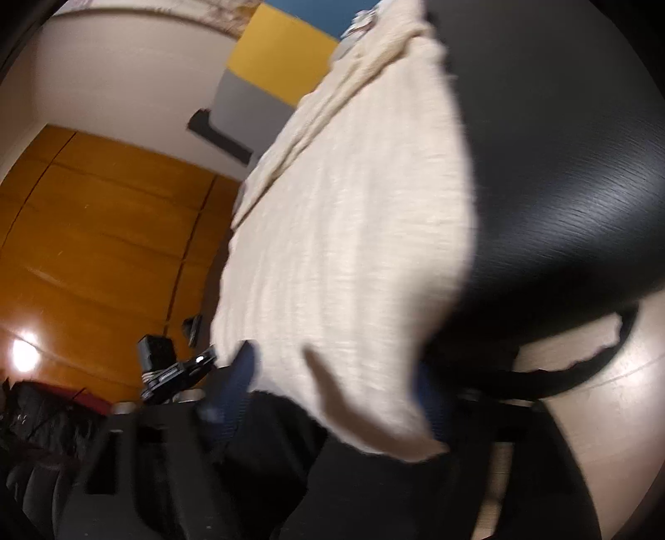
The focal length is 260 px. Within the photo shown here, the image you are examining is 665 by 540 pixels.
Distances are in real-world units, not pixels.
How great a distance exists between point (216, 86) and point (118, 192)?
35.02 inches

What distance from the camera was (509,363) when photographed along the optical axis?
0.08m

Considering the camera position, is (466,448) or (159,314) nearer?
(466,448)

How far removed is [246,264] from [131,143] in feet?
6.17

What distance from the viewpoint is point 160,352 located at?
364 millimetres

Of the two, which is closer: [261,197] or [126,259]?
[261,197]

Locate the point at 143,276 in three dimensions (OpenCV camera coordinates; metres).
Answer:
(-1.014, -0.007, 1.152)

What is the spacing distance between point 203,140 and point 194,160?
21.4 cm

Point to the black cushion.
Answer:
[561,187]

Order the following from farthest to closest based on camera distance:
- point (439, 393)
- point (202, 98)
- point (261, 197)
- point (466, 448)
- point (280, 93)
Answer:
point (202, 98) → point (280, 93) → point (261, 197) → point (439, 393) → point (466, 448)

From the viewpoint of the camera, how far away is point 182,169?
1.49 m

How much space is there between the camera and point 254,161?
122.1cm

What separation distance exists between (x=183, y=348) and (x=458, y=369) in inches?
55.14

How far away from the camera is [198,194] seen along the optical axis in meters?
1.52

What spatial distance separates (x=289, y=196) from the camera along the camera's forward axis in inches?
10.62

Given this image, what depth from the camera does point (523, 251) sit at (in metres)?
0.07

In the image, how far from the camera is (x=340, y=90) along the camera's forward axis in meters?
0.21

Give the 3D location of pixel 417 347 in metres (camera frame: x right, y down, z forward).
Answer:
(0.037, 0.029, 0.097)
